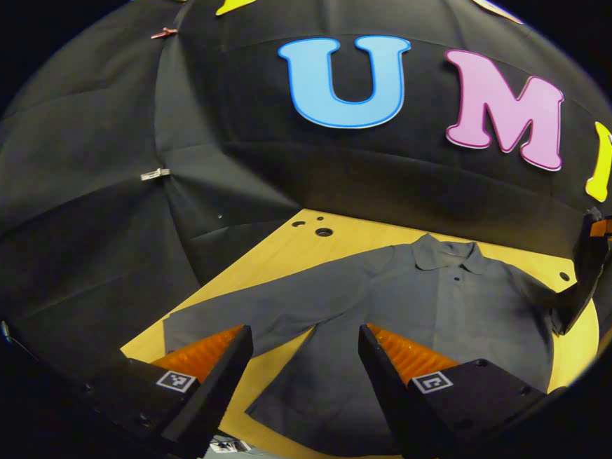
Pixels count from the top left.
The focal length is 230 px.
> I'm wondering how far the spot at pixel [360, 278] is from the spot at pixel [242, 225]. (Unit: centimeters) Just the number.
52.2
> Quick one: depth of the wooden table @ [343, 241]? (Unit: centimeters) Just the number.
61.8
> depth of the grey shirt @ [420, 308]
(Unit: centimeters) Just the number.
36.9
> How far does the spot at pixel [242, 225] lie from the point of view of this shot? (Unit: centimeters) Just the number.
81.8
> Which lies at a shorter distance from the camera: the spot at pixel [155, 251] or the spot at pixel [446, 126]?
spot at pixel [446, 126]
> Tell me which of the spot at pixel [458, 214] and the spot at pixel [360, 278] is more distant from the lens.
spot at pixel [458, 214]
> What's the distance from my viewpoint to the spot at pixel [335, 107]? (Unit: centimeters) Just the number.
48.5
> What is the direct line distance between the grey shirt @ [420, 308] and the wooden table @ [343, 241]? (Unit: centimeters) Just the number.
30.6
